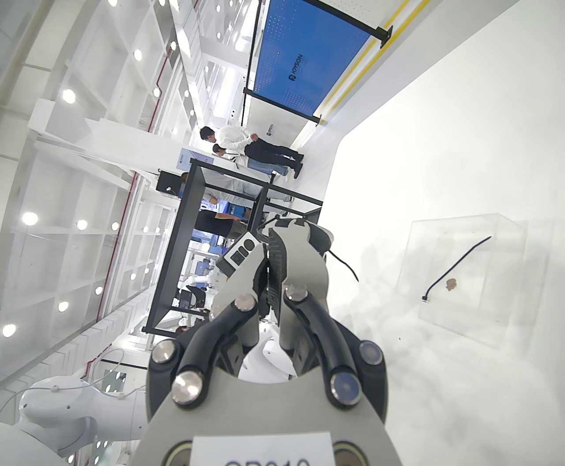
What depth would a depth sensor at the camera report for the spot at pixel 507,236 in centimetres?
18.5 centimeters
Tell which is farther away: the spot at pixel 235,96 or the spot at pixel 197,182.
The spot at pixel 235,96
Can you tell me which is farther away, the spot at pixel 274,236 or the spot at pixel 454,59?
The spot at pixel 454,59
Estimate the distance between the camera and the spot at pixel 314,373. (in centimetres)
6.1 centimeters
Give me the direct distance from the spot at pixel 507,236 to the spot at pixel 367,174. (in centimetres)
29.1 centimeters
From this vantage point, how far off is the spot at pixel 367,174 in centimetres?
45.2 centimeters
